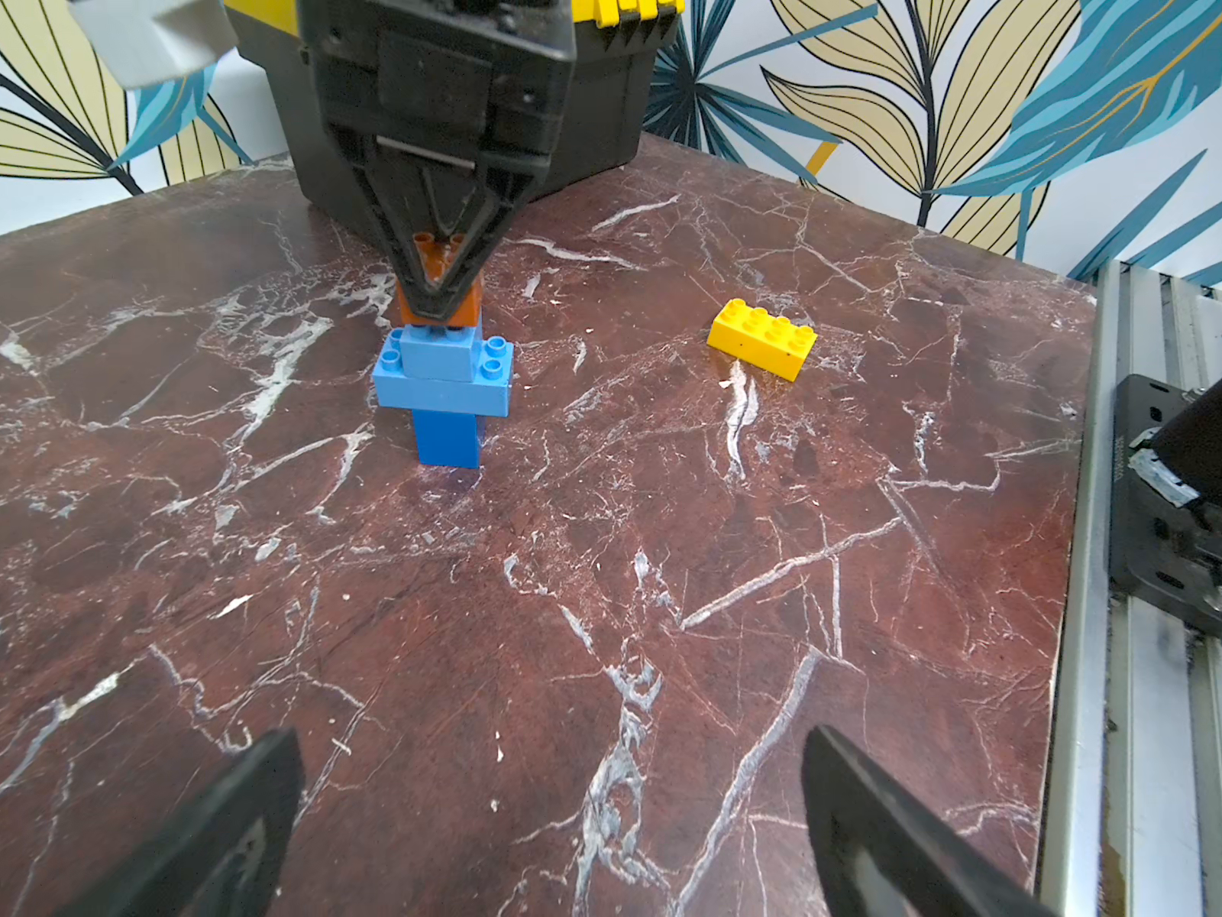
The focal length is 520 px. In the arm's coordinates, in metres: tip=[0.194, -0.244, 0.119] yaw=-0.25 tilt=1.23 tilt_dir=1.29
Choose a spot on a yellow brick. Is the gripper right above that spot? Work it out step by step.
Yellow brick: pixel (769, 341)
Where the gripper would land: (522, 852)
Error right in the picture ≈ 0.155 m
Error up in the picture ≈ 0.258 m
Picture right, in the arm's axes = (cos(yaw), sin(yaw)) = (cos(-0.25), sin(-0.25)) = (0.969, -0.247)
Picture up, in the arm's axes = (-sin(yaw), cos(yaw)) = (0.247, 0.969)
Move = error right × picture right + error up × picture up = 0.155 × (0.969, -0.247) + 0.258 × (0.247, 0.969) = (0.214, 0.212) m
New position = tip + move = (0.194, -0.244) + (0.214, 0.212) = (0.408, -0.032) m
Length of the move = √(0.214² + 0.212²) = 0.301 m
Lined up (within 0.02 m)? 0.301 ≥ 0.02, so no
